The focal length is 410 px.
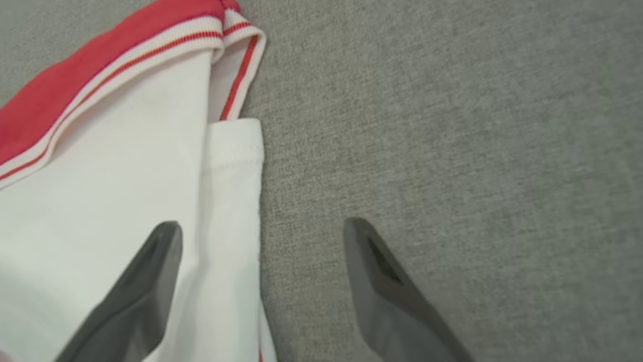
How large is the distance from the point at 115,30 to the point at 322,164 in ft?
0.36

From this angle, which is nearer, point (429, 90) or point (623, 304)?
point (623, 304)

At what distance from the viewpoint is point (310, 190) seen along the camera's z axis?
0.430 feet

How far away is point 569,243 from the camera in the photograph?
0.11 meters

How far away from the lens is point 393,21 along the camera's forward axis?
0.470ft

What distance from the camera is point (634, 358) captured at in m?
0.10

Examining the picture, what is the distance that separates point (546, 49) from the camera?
0.412 ft

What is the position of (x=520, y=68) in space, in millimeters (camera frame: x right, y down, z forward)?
(55, -31, 126)

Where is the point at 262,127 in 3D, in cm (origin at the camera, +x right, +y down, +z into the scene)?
(-2.1, -1.9, 14.4)

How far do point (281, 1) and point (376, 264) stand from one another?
0.12m

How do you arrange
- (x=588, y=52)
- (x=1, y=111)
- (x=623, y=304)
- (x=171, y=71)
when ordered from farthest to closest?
(x=1, y=111) → (x=171, y=71) → (x=588, y=52) → (x=623, y=304)

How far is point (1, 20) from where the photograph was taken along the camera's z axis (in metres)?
0.26

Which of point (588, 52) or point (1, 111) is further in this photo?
point (1, 111)

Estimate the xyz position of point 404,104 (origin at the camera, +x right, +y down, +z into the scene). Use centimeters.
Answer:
(2.5, -2.3, 13.2)

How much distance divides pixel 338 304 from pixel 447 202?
0.04 m

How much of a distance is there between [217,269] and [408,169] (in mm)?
65

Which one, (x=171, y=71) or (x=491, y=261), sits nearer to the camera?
(x=491, y=261)

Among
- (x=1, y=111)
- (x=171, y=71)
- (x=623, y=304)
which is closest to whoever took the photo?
(x=623, y=304)

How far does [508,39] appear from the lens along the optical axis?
5.11 inches

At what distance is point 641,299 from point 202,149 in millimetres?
122

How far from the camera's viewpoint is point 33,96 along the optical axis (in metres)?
0.17

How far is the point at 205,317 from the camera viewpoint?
119mm

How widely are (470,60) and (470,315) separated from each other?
7.3cm
